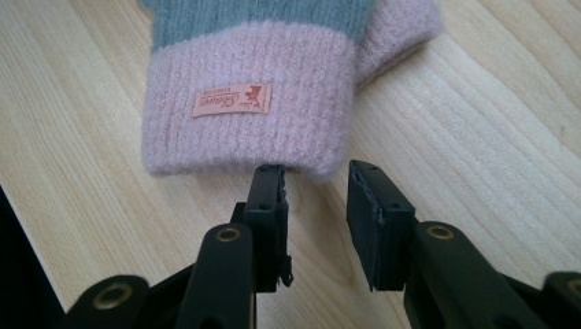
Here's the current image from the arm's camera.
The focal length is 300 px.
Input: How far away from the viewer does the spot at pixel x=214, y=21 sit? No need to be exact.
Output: About 11 cm.
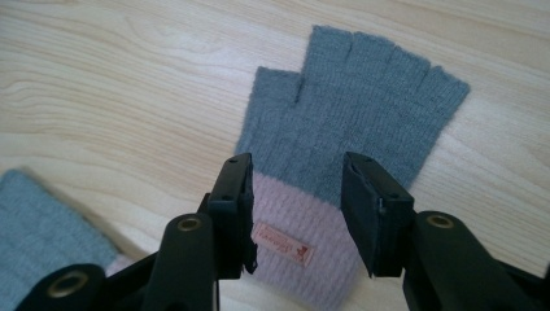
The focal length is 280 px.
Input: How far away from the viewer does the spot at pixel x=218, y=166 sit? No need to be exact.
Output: About 18 cm.
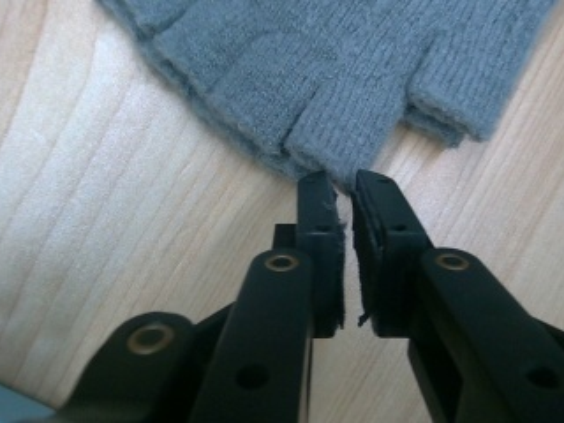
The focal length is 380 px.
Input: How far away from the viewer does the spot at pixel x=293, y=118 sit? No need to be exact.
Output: About 11 cm.
